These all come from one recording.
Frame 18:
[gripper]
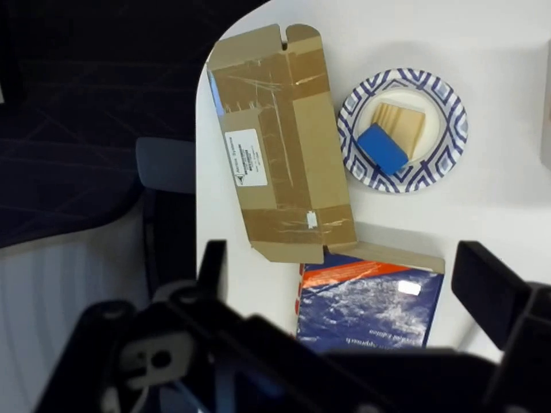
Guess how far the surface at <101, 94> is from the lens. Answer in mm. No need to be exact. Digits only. 1431
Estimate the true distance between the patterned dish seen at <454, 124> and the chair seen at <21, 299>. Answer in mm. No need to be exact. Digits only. 658
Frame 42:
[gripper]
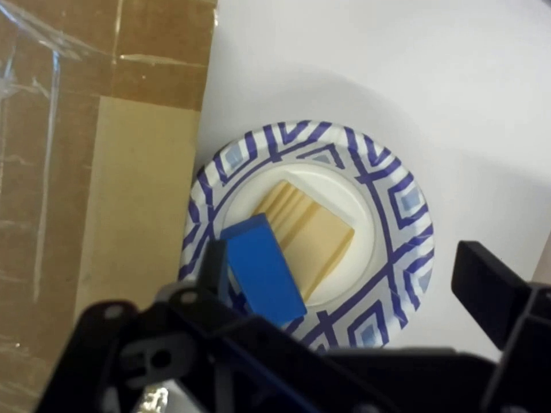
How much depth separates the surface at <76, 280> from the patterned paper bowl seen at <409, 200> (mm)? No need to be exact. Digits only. 33
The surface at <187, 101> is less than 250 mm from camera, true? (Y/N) Y.
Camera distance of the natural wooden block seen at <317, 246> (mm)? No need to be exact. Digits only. 278
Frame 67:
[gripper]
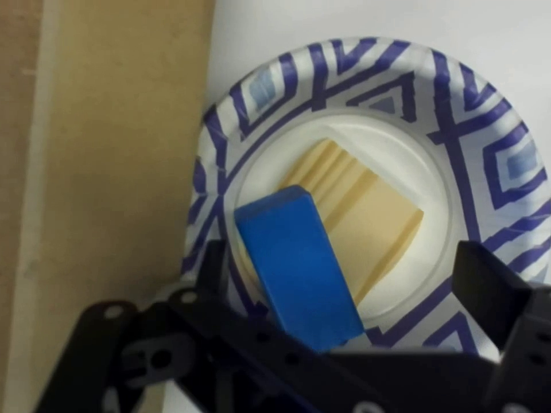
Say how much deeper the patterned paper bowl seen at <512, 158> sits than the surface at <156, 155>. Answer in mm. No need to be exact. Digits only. 39
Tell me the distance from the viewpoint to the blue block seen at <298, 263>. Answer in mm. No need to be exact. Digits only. 165
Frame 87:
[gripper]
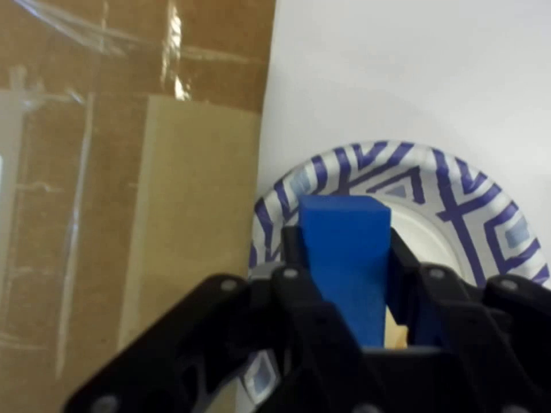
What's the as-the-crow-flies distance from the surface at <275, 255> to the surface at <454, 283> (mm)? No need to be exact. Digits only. 95
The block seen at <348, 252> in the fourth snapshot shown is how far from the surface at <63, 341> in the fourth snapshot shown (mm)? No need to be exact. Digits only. 112
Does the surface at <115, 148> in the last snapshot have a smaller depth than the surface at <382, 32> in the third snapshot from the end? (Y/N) Y.
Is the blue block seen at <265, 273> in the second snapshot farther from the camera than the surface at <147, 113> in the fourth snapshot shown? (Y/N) Y.
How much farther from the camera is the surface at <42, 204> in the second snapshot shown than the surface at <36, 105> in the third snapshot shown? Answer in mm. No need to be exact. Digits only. 90
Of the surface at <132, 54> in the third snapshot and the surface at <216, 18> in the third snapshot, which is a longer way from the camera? surface at <216, 18> in the third snapshot
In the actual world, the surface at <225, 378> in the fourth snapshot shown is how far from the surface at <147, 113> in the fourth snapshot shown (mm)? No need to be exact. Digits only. 96
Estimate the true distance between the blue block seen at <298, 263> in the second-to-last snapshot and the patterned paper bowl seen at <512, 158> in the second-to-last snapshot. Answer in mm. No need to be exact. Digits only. 92
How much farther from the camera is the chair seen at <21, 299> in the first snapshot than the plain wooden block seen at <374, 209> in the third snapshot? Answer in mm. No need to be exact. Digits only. 438
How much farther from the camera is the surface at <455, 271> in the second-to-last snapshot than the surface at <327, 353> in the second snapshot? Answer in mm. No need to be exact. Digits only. 61
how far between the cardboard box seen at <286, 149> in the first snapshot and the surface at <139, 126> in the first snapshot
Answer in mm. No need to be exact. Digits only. 1056
